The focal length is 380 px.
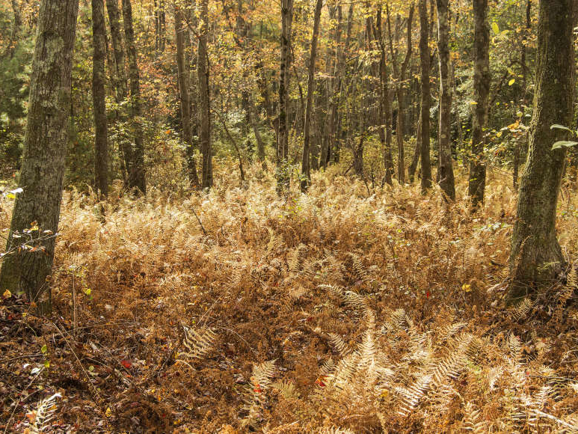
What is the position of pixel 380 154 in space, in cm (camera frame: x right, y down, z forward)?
(464, -317, 1940)

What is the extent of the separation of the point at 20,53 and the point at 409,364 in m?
24.9

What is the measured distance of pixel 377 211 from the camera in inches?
286

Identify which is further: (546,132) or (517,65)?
(517,65)

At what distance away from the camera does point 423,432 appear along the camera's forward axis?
2.94 m

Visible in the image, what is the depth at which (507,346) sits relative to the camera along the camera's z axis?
383cm

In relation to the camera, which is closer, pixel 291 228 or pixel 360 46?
pixel 291 228

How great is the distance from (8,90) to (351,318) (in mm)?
22733

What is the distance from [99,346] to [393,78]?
13.0m

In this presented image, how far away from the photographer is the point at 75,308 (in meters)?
4.16

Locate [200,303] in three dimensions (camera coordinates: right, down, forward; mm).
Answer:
(-1142, 1117, 4916)

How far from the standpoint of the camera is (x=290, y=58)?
13.0m

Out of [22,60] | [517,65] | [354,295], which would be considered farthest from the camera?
[22,60]

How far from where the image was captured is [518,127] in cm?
505

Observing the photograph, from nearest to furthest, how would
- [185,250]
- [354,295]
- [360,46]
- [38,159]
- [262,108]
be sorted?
[38,159] < [354,295] < [185,250] < [360,46] < [262,108]

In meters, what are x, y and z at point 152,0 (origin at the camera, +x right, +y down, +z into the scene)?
(-5.23, -8.31, 14.58)

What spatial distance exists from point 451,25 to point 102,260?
64.6 feet

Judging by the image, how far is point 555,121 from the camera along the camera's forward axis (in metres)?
4.24

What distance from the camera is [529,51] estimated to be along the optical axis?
19548 millimetres

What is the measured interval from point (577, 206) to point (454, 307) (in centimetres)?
550

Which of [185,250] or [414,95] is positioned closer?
[185,250]

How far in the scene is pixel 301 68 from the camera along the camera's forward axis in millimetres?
23524

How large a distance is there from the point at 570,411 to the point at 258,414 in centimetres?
256
